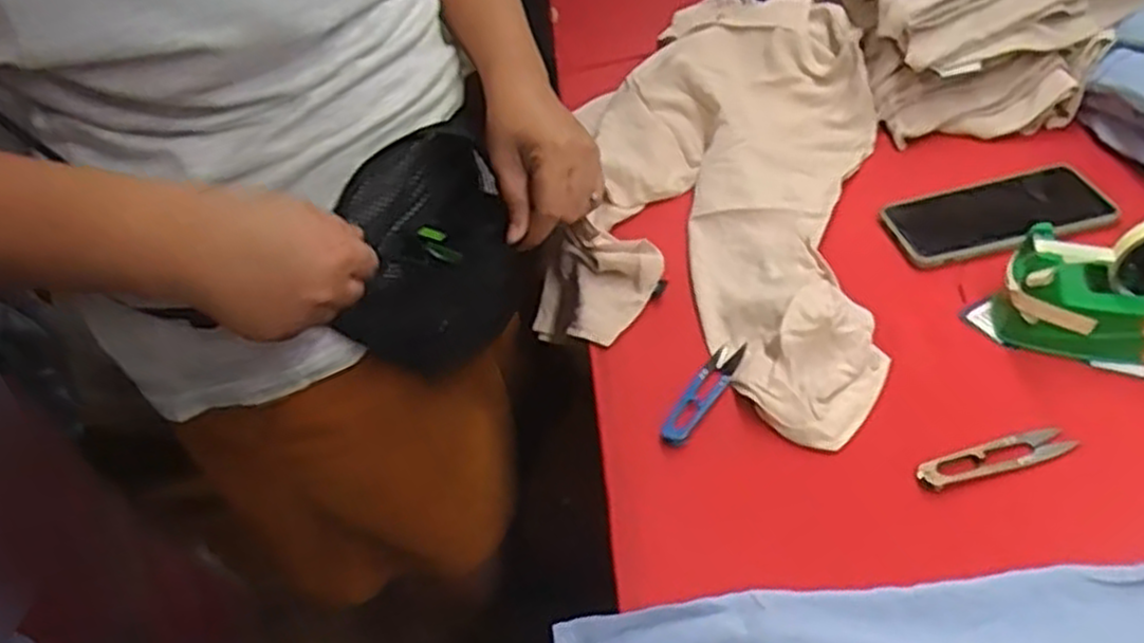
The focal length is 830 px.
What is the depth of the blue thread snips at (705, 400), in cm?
59.7
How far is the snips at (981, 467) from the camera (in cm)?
52.2
